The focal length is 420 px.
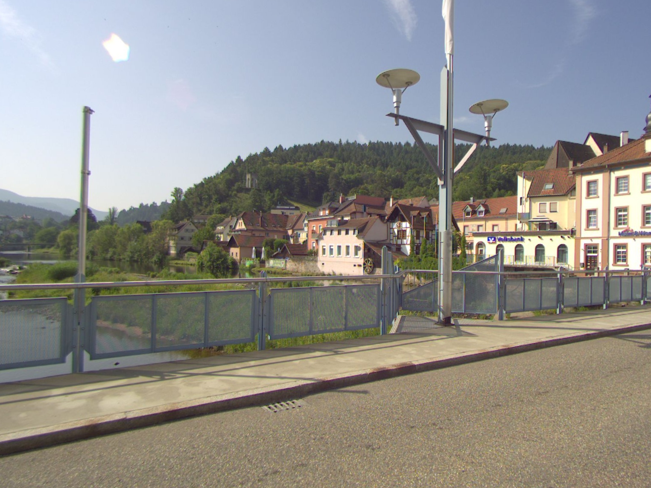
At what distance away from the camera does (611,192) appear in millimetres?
41160

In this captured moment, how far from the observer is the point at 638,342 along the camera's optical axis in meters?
6.68

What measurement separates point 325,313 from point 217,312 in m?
1.78

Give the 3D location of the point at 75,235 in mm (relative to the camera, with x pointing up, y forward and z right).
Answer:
(95, 4982, -2891)

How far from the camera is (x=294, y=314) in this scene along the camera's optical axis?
6400mm

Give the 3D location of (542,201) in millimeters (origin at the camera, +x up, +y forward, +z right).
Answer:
(5950, 59436, 31378)

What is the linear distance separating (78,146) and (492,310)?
794 cm

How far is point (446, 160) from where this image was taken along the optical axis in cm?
813

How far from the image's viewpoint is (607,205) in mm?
41421

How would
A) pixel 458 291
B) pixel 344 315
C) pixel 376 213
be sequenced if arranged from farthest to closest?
pixel 376 213, pixel 458 291, pixel 344 315

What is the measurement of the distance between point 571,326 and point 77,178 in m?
8.25

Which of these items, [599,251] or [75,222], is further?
[599,251]

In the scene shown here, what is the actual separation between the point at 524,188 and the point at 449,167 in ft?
209

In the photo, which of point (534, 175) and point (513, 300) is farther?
point (534, 175)

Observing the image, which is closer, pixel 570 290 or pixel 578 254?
pixel 570 290

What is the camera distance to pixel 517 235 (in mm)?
49586

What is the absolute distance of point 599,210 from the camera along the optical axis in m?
42.0

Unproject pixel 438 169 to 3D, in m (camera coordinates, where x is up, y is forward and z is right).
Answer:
(1.39, 8.11, 2.22)

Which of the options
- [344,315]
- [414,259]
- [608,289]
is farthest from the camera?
[414,259]

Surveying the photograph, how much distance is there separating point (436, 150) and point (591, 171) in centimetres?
4357

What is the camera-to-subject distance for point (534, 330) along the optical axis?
7209 millimetres

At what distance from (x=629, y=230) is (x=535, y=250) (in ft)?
33.2

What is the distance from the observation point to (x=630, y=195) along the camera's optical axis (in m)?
39.6
